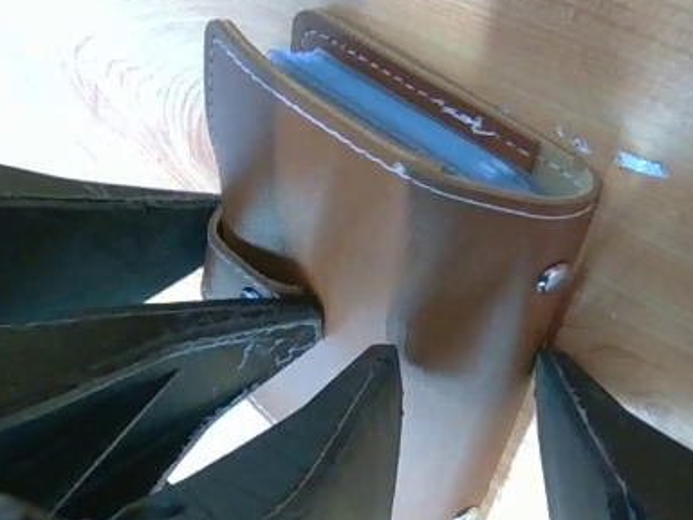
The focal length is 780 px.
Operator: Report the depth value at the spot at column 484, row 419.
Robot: 15.0 centimeters.
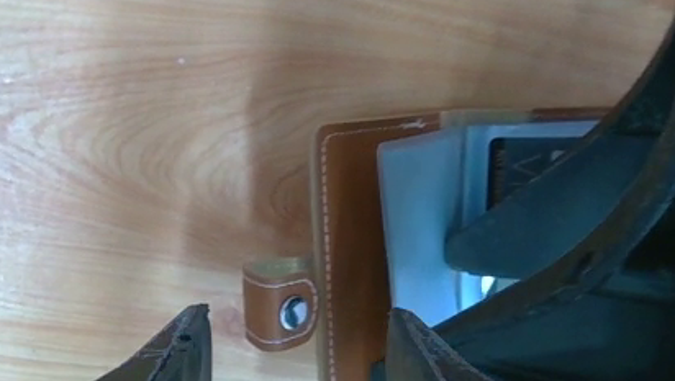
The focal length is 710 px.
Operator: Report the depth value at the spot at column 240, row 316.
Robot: 24.4 centimeters.
